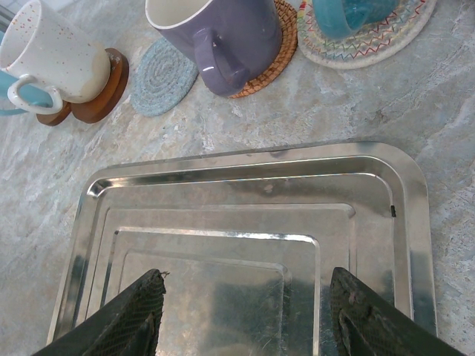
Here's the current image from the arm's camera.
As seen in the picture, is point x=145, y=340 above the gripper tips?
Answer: no
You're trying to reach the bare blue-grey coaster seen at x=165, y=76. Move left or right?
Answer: left
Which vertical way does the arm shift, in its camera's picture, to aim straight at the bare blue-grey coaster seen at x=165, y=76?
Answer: up
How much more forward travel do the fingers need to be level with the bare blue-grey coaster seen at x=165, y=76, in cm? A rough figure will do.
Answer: 28 cm
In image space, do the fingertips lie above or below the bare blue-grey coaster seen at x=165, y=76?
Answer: below
